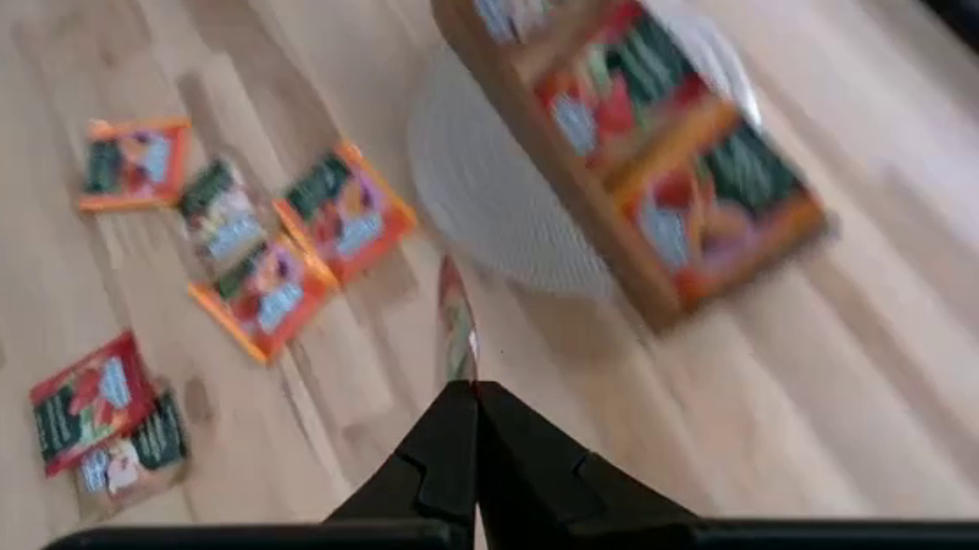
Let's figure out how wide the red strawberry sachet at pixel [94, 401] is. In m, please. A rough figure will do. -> 0.08 metres
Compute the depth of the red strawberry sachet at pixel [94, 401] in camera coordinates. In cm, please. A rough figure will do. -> It's roughly 35 centimetres from the lens.
